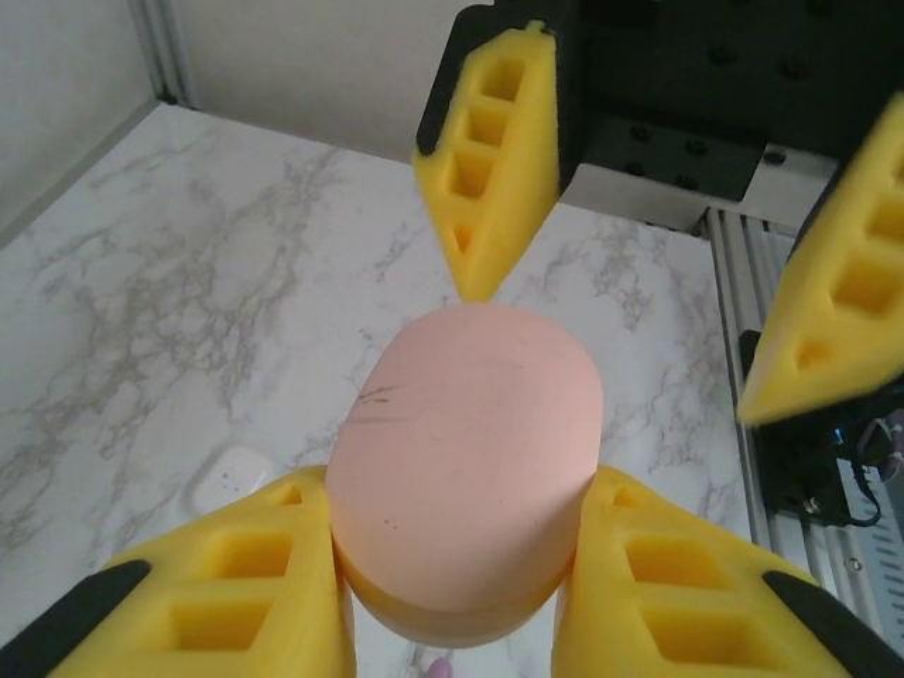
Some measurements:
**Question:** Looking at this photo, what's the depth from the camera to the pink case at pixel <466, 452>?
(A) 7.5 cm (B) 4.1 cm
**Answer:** (A) 7.5 cm

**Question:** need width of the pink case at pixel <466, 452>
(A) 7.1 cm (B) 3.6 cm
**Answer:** (B) 3.6 cm

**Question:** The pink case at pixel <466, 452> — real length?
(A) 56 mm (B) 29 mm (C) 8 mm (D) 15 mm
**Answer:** (A) 56 mm

